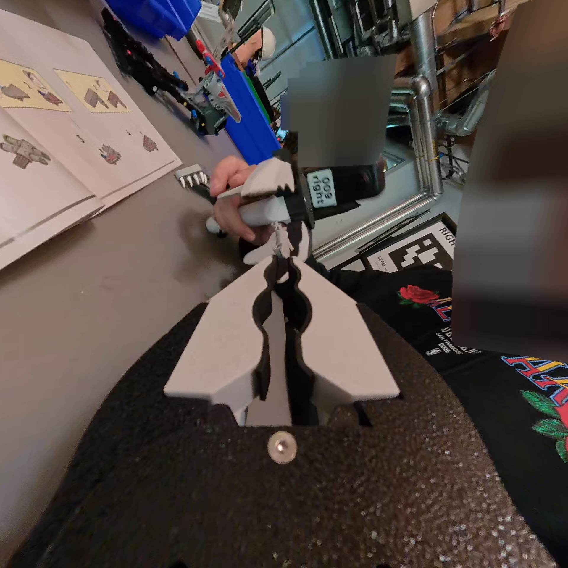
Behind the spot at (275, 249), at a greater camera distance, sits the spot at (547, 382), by 6.4 centimetres.
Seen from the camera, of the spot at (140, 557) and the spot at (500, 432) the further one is the spot at (500, 432).
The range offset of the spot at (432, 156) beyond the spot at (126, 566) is 329.5 centimetres.
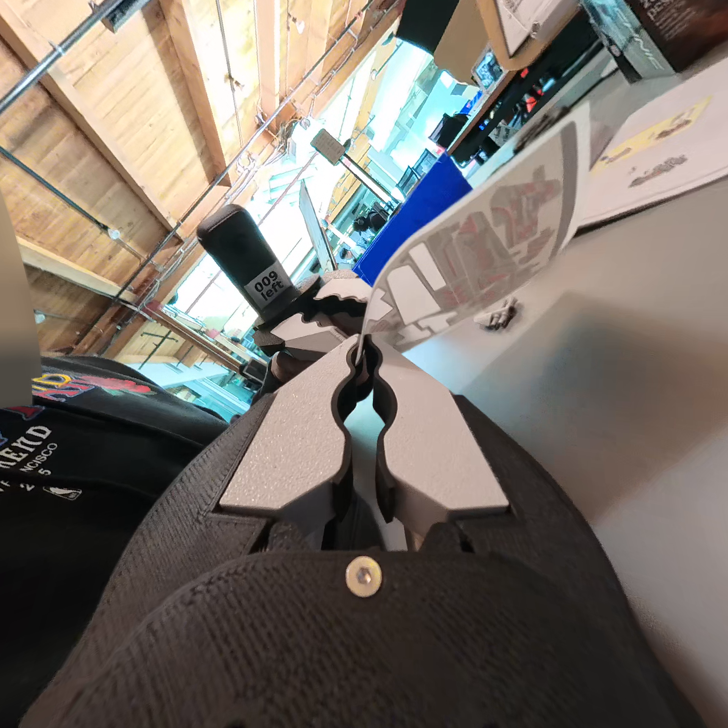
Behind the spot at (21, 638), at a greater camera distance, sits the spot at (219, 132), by 383.9 centimetres.
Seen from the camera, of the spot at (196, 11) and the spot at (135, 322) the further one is the spot at (135, 322).
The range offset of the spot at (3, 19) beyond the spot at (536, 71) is 27.5 centimetres.
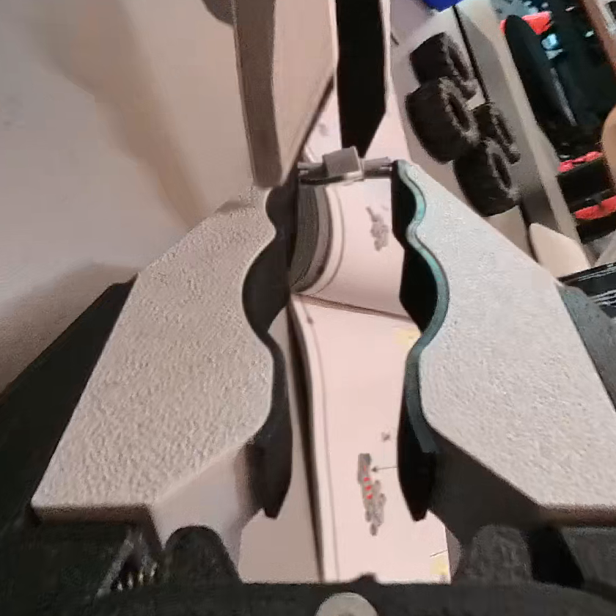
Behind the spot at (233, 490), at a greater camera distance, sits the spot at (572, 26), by 165.9 centimetres.
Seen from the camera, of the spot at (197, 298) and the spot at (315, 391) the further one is the spot at (315, 391).
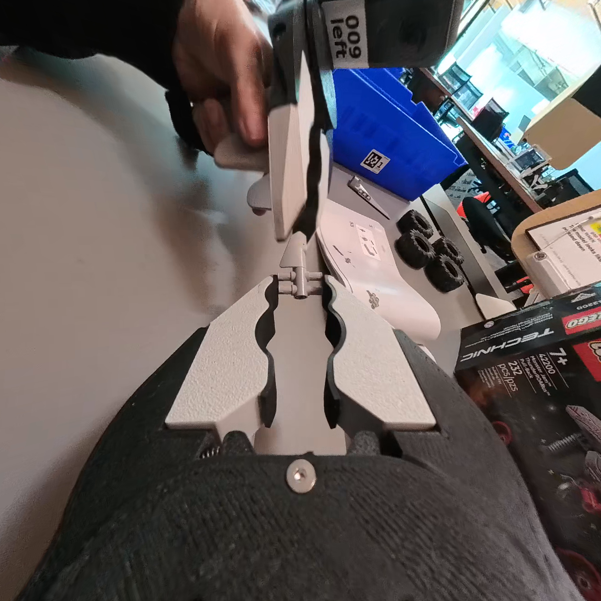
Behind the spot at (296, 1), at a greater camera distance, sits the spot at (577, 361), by 7.7 centimetres.
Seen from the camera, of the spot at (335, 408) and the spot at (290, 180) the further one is the spot at (290, 180).
